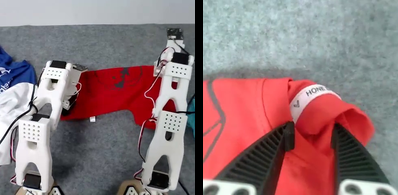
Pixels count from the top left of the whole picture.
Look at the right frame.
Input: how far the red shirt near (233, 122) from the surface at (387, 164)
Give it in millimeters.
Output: approximately 122 mm
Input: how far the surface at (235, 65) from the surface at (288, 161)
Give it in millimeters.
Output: approximately 81 mm
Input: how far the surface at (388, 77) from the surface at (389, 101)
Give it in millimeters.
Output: approximately 18 mm
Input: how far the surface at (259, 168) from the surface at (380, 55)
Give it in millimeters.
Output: approximately 116 mm
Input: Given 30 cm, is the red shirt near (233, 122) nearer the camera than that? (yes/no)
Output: yes
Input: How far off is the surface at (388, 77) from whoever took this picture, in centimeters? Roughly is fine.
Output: approximately 14 cm
